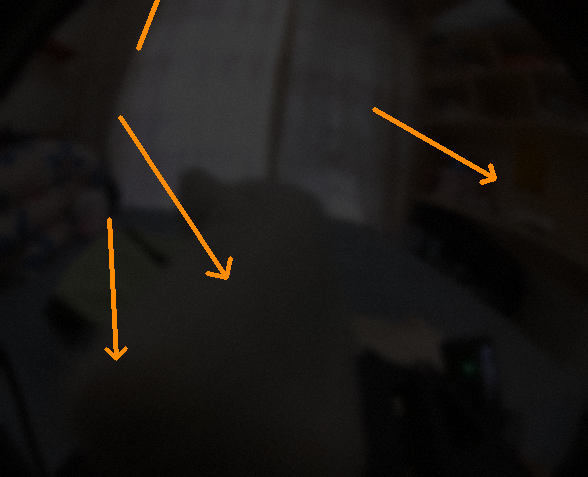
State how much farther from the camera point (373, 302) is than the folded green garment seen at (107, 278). Looks like 21.4 centimeters.
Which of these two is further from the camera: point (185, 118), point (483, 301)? Point (185, 118), by depth.
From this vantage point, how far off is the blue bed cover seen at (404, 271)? 68.0 centimeters.
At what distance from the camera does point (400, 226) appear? Point (400, 226) sits about 137.7 centimeters away.
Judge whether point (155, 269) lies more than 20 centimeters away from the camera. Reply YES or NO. YES.
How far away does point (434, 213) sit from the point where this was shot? The camera is 104.9 centimeters from point (434, 213).
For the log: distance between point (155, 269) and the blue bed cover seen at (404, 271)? About 69.9 centimeters.
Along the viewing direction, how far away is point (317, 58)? Roughly 98.2 centimeters.
